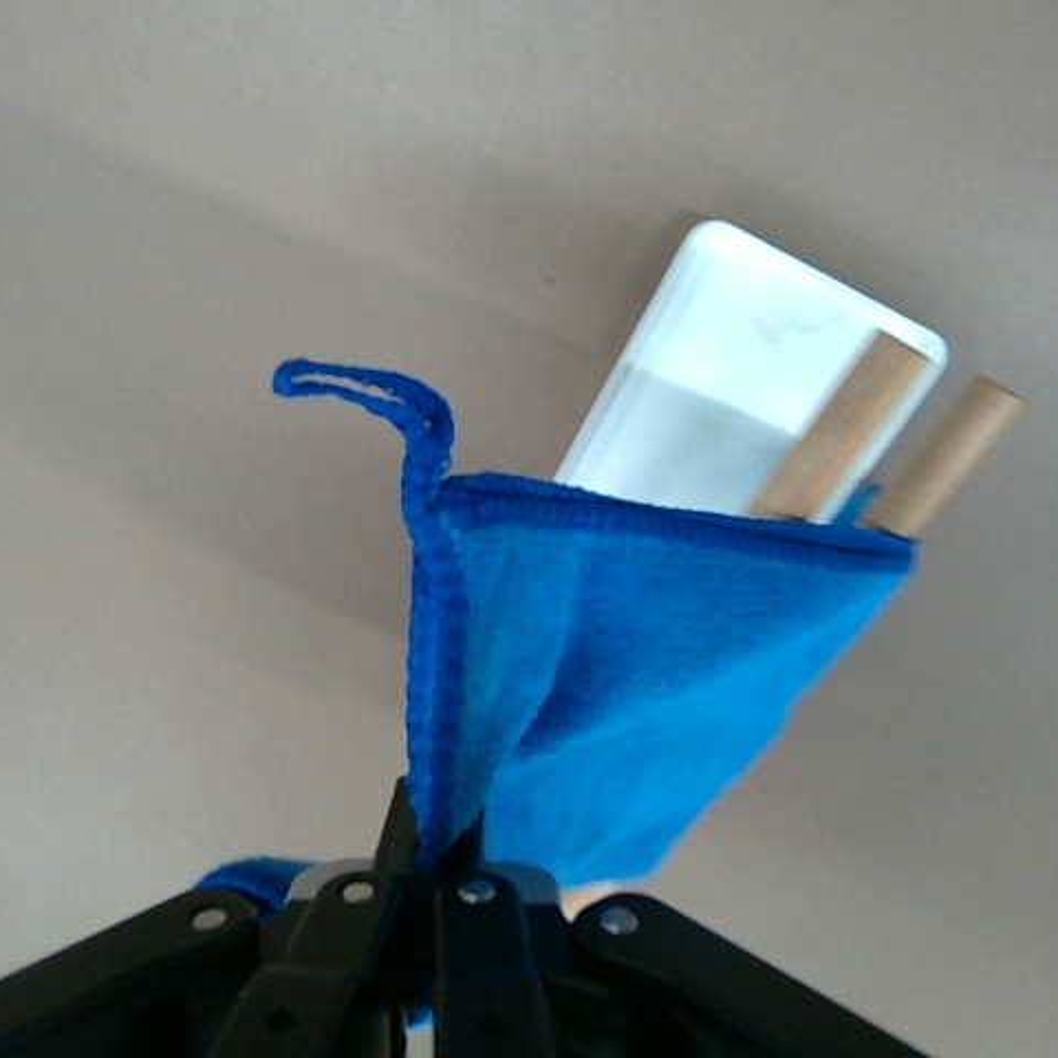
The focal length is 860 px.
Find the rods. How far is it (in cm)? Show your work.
Pixel: (847, 430)
Endpoints: (780, 517), (905, 346)
Apparent size = sqrt((905 - 780)^2 + (517 - 346)^2) = 212 px
Actual size: about 4.9 cm
Distance = focal length * actual size / apparent size = 860 * 4.9 / 212 = 19.9 cm
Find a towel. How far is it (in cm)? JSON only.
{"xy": [662, 682], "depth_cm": 20.5}
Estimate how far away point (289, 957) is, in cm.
10.1
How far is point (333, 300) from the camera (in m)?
0.336
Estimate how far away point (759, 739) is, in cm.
26.6
